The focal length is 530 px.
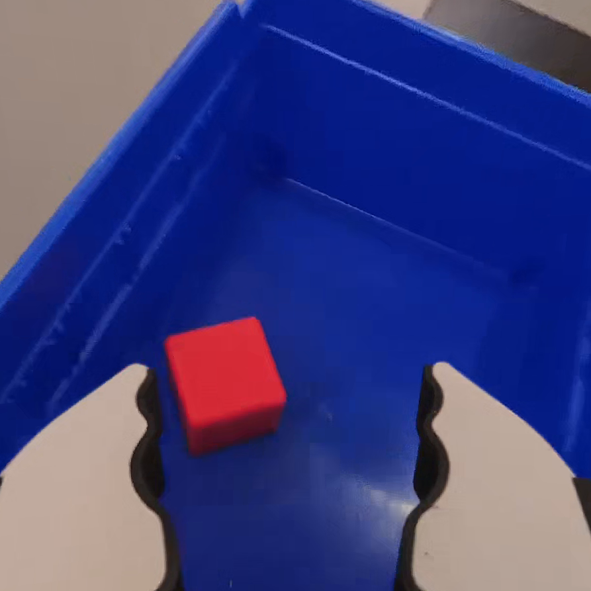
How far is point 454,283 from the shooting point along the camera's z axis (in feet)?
1.04

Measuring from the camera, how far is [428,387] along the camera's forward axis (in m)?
0.12

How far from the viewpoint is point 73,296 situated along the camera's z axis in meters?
0.18

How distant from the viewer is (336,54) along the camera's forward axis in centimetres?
28.2

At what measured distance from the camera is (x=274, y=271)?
30.0cm

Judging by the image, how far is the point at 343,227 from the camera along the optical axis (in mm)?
326

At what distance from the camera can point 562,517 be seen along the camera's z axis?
0.08 meters

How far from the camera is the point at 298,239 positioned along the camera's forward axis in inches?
12.42
